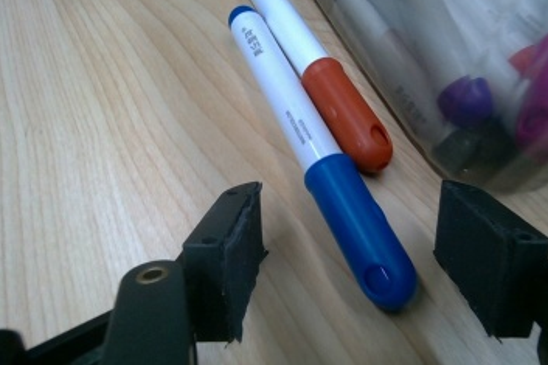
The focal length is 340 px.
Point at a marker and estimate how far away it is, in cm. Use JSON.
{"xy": [356, 126], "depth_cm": 11.3}
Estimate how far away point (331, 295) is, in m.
0.10
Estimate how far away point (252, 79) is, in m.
0.14
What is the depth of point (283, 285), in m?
0.10
